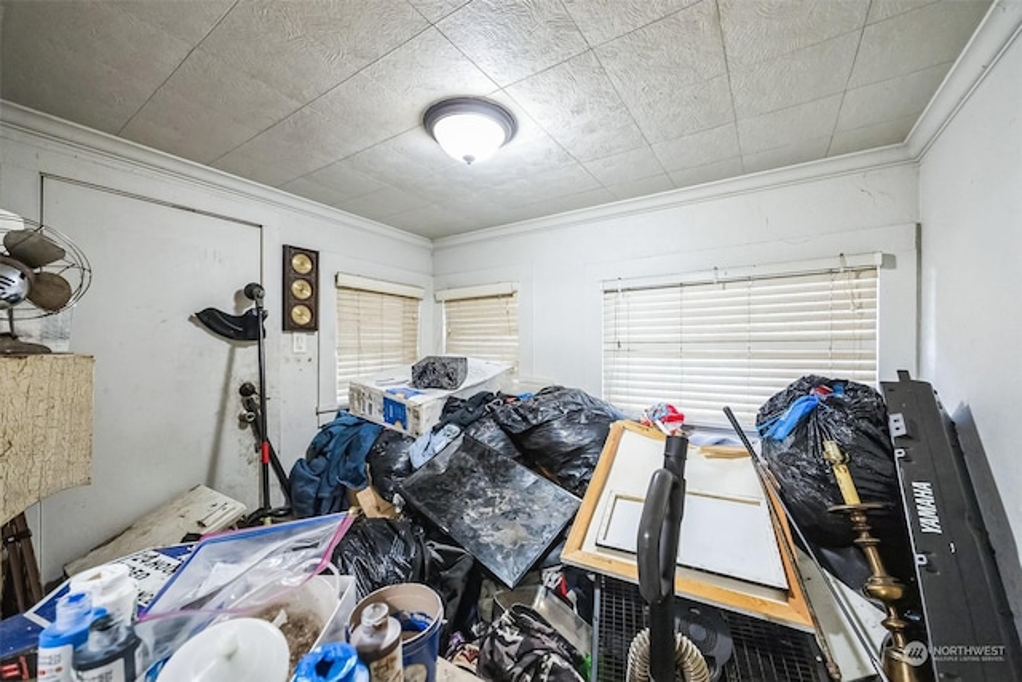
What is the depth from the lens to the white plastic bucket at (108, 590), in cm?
52.8
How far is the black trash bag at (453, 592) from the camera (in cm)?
151.0
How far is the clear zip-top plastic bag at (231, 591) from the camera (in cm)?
70.6
